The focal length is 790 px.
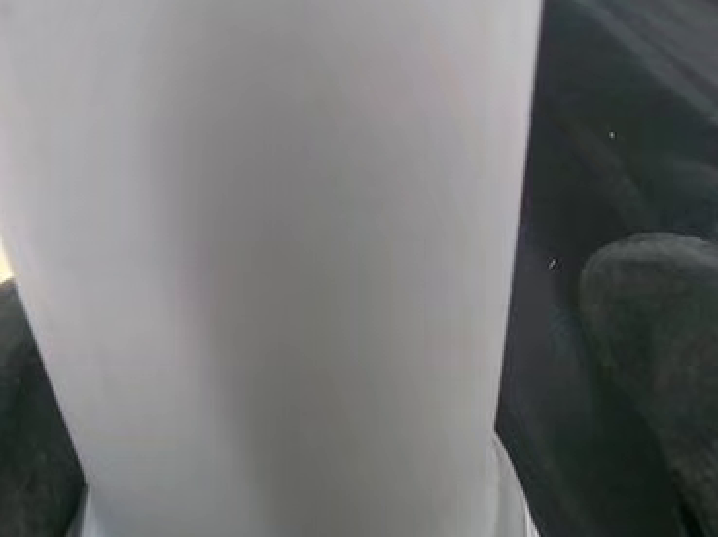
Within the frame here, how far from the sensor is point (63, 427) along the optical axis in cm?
6.9

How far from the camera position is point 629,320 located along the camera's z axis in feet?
0.29

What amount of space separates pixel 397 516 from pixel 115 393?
0.02 metres

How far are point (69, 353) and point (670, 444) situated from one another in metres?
0.06

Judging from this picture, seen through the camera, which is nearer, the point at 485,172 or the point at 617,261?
the point at 485,172

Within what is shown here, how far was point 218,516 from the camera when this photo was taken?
60 millimetres

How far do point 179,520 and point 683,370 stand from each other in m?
0.05

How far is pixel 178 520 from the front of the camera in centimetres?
6.2

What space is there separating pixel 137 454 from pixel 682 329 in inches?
2.09

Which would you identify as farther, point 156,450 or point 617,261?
point 617,261

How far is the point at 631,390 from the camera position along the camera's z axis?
0.308 ft

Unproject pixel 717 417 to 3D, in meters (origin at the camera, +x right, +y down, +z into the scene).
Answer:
(0.032, 0.013, 0.074)

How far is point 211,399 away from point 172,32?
2.5 cm

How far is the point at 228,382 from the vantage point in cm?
5.5

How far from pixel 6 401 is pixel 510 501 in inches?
1.91

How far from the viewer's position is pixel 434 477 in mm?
63

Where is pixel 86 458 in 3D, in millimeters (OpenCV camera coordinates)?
(-23, 16, 67)

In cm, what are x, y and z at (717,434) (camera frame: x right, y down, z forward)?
(3.2, 1.5, 7.4)

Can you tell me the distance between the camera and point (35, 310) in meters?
0.06

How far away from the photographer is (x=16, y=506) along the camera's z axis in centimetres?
6.3
